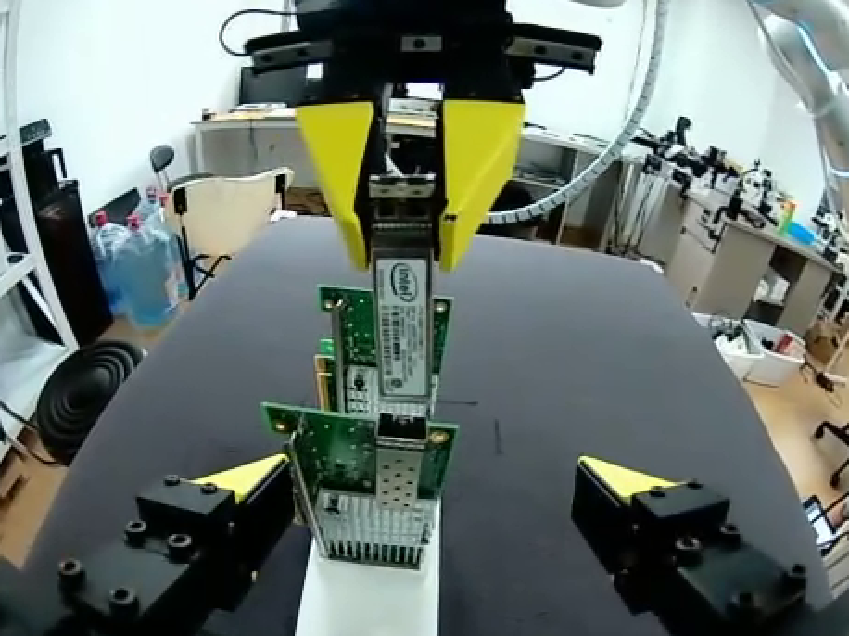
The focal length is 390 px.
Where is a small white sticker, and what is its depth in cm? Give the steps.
Location: (403, 279)
Edges: (377, 327), (427, 327)
Apparent size = 427 - 377 = 50 px
Real size ≈ 1.5 cm
Depth = focal length * real size / apparent size = 390 * 1.5 / 50 = 11.7 cm
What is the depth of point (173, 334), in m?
0.354
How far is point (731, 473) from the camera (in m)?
0.274
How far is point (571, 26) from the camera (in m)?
2.083
